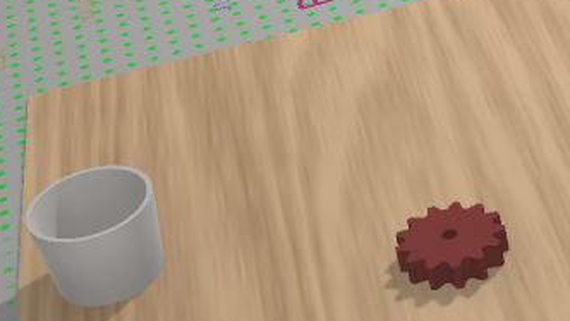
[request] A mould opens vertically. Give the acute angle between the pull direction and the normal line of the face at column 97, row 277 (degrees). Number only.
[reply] 83
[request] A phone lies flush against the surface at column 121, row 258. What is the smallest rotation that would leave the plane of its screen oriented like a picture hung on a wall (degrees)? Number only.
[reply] 7
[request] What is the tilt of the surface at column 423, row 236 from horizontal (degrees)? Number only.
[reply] 0
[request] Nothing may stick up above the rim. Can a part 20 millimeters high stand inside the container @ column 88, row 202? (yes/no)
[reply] yes
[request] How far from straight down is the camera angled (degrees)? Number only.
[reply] 58
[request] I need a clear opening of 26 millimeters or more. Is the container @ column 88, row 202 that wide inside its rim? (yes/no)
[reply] yes
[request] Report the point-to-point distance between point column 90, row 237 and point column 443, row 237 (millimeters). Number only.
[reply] 141
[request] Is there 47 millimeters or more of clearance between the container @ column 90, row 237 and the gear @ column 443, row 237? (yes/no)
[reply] yes
